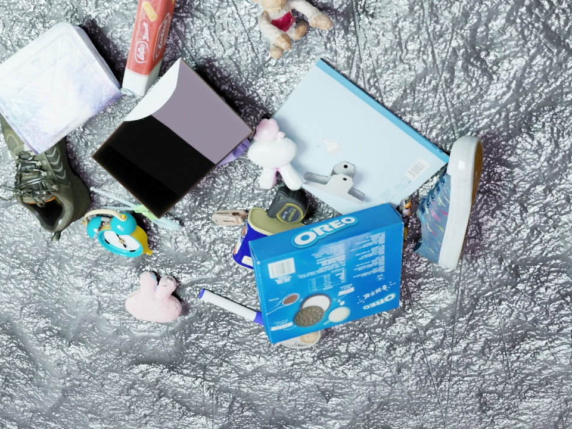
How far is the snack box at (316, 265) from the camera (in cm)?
89.2
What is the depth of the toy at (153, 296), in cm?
104.5
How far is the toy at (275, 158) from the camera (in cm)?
82.8
